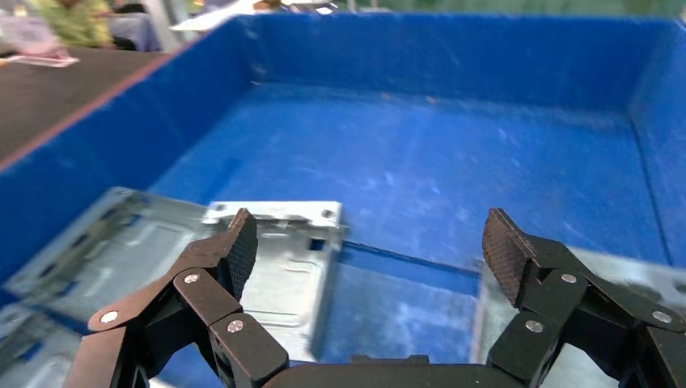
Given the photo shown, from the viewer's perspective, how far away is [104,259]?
27.8cm

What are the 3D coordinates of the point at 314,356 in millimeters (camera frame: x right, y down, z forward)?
(-18, 94, 209)

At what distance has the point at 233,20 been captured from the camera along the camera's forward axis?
430mm

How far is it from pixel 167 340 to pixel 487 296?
0.193 m

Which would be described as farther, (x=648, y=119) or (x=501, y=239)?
(x=648, y=119)

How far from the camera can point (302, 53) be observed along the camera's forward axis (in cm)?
43.0

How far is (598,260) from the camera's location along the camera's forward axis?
0.225 meters

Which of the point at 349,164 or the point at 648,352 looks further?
the point at 349,164

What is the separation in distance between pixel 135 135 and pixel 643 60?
1.564ft

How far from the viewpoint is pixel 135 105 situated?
330 mm

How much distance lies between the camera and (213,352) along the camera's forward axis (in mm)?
85

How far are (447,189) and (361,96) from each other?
0.586 feet

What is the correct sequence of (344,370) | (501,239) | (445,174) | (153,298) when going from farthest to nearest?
(445,174)
(501,239)
(153,298)
(344,370)

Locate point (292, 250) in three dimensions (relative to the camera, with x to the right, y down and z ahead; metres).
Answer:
(-0.040, 0.040, 0.267)

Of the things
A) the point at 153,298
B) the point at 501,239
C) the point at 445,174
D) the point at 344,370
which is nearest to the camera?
the point at 344,370

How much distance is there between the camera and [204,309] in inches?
3.41

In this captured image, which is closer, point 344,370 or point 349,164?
point 344,370

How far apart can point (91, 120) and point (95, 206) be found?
7.5cm

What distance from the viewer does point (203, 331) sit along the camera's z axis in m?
0.087

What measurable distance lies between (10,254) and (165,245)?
0.107m

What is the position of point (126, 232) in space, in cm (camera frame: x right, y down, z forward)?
(-18.5, 2.9, 29.7)

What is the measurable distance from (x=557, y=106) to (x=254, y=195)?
323 millimetres

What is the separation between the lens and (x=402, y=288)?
241 mm
